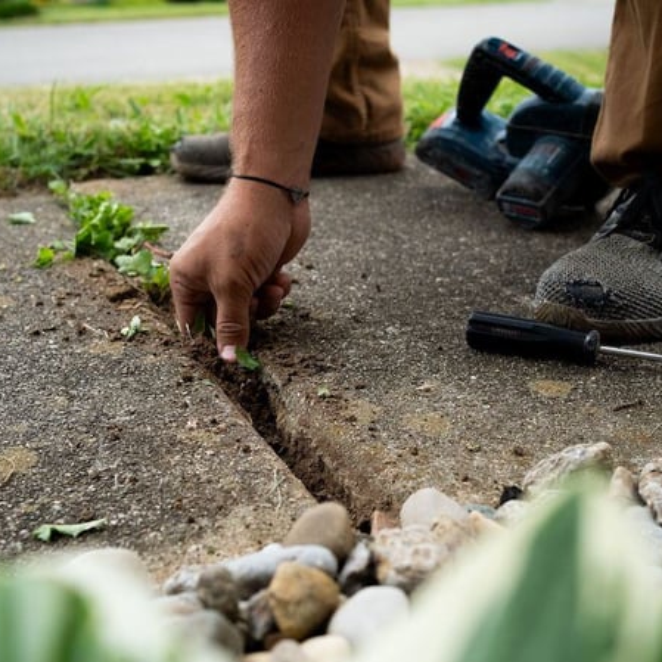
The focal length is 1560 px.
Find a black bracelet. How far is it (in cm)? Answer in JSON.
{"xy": [288, 189], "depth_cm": 122.5}
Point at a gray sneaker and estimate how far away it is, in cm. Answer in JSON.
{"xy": [325, 159], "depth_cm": 180.7}
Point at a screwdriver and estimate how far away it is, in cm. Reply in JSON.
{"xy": [559, 344], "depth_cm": 124.7}
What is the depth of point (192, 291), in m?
1.240
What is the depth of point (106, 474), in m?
1.095
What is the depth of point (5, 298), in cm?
139.3
